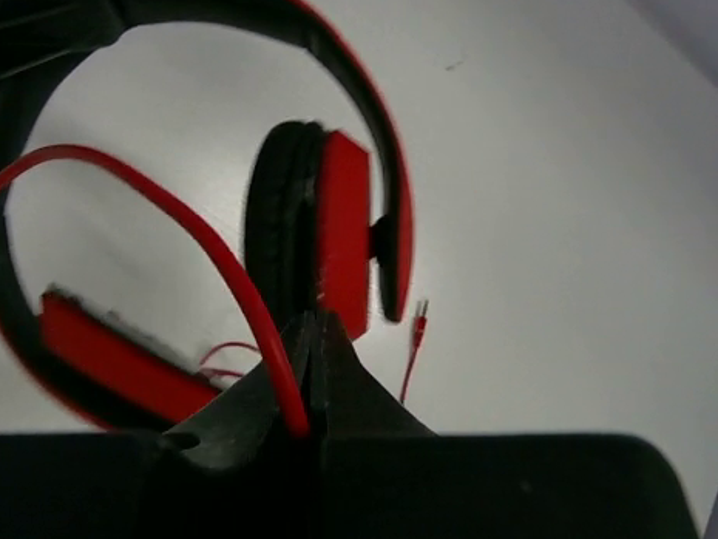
The spot at (x=658, y=400) sits deeper in the scene than the spot at (x=207, y=45), by 6.1 in.
The distance between the lens and the spot at (x=596, y=200) is 22.7 in.
The depth of the spot at (x=686, y=27) exceeds that of the spot at (x=443, y=118) by 3.9 in.
Looking through the camera, the spot at (x=640, y=215) is about 23.5 in away.
The depth of the spot at (x=552, y=286) is 21.6 in.
